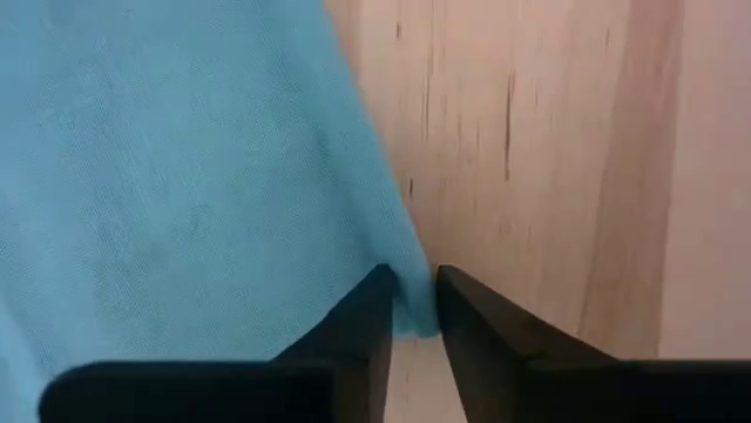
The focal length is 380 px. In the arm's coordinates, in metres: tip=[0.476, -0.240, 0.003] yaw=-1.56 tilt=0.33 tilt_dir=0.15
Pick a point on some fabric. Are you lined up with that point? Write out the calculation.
Fabric: pixel (202, 209)
Spot straight below the gripper: (415, 278)
Error right in the image ≈ -0.062 m
Error up in the image ≈ 0.020 m
Image right, in the arm's axes = (cos(yaw), sin(yaw)) = (cos(-1.56), sin(-1.56)) = (0.011, -1.000)
Image up, in the arm's axes = (-sin(yaw), cos(yaw)) = (1.000, 0.011)
Move = error right × image right + error up × image up = -0.062 × (0.011, -1.000) + 0.020 × (1.000, 0.011) = (0.019, 0.062) m
Goal = tip + move = (0.476, -0.240) + (0.019, 0.062) = (0.495, -0.178) m
Distance to move = √(0.019² + 0.062²) = 0.065 m
Lined up (within 0.02 m)? 0.065 ≥ 0.02, so no
